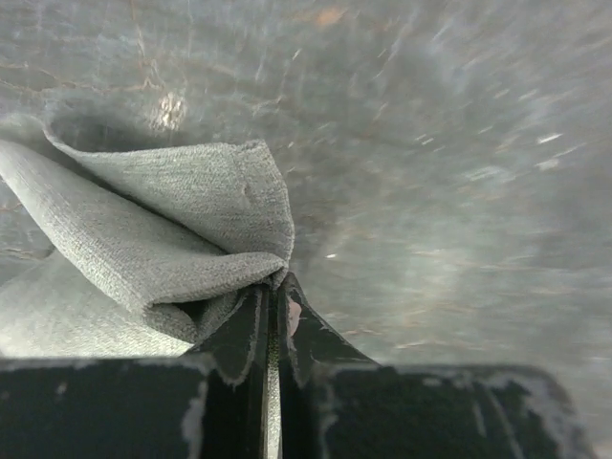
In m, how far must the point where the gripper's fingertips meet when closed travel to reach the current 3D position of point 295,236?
0.215

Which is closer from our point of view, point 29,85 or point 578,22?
point 29,85

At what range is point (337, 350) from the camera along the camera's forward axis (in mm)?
83

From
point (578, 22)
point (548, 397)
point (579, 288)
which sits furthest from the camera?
point (579, 288)

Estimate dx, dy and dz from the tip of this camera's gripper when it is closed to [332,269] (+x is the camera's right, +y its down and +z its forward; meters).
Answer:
(0.035, 0.017, 0.228)

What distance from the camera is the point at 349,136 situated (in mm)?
348

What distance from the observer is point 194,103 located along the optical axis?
32.1cm

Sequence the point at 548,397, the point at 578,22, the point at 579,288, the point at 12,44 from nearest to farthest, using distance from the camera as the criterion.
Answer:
1. the point at 548,397
2. the point at 12,44
3. the point at 578,22
4. the point at 579,288

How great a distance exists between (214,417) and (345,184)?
327mm

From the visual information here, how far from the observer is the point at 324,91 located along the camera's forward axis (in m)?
0.335

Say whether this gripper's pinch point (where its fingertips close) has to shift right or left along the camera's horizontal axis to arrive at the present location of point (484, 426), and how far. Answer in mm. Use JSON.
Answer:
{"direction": "right", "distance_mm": 25}

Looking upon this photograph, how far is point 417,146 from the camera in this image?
1.182 feet

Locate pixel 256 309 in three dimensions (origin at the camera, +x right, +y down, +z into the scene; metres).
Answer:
(-0.013, 0.021, 0.106)

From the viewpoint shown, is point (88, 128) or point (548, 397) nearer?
point (548, 397)

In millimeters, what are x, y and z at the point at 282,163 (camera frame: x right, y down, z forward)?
(-20, -54, 344)

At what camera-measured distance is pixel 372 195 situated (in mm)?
365

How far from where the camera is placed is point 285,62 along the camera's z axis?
324 millimetres

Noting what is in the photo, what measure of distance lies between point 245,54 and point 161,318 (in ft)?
0.810

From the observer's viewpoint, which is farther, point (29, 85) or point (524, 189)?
point (524, 189)

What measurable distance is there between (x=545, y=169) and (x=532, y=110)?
0.183 feet

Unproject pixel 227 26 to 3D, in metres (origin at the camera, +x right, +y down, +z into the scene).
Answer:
(-0.060, -0.154, 0.310)

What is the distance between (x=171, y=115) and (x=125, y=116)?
0.116 ft

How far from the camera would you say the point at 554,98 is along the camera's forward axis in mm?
369

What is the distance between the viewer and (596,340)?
1.471 ft

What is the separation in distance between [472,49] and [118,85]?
285 mm

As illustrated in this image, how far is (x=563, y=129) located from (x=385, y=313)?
0.747 ft

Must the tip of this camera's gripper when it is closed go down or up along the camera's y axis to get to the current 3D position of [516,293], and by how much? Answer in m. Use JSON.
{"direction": "down", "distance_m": 0.043}
